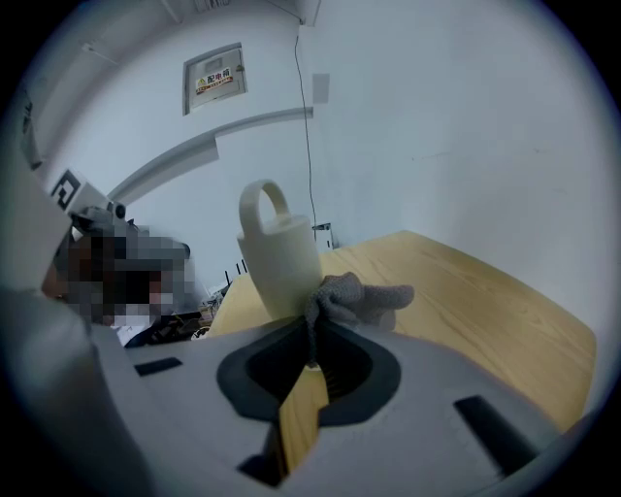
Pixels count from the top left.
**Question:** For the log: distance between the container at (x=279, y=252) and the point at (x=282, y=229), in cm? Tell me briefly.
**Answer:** The container at (x=279, y=252) and the point at (x=282, y=229) are 1.5 centimetres apart.

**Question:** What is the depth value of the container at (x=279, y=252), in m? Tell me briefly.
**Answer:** Measured from the camera, the container at (x=279, y=252) is 0.092 metres away.

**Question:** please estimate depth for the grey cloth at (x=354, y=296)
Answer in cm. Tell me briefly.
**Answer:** In this image, the depth of the grey cloth at (x=354, y=296) is roughly 10.4 centimetres.

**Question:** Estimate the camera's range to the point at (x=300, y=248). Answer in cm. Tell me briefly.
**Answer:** The distance from the camera to the point at (x=300, y=248) is 9.8 centimetres.

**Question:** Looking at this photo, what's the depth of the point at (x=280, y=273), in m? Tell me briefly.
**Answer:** The point at (x=280, y=273) has a depth from the camera of 0.097 metres.

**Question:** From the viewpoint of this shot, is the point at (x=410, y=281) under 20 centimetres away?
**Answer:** No

